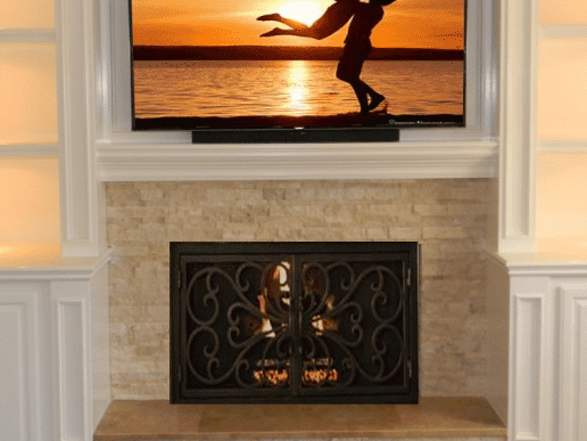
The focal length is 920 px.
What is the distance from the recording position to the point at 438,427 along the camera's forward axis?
3991mm

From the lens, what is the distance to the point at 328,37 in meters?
4.08

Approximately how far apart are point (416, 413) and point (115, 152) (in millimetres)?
1782

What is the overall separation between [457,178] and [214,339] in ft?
4.46

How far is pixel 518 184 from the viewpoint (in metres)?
4.03

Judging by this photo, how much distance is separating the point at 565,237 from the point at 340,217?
3.57ft

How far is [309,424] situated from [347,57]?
1.63 meters

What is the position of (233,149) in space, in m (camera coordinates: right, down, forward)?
(-0.26, -0.31, 4.03)

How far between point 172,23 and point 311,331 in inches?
61.2

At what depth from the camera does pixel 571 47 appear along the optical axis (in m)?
4.34

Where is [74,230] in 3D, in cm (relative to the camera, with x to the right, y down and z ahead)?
(-96, 4, 400)

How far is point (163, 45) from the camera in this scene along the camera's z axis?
13.3ft

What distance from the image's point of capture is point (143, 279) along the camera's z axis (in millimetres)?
4322

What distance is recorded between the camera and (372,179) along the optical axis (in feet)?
13.8

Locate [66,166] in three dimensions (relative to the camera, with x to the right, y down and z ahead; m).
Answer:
(-0.99, -0.23, 3.99)

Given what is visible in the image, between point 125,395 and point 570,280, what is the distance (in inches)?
82.8

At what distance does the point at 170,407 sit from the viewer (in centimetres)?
428

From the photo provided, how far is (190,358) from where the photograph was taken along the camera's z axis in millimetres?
4323
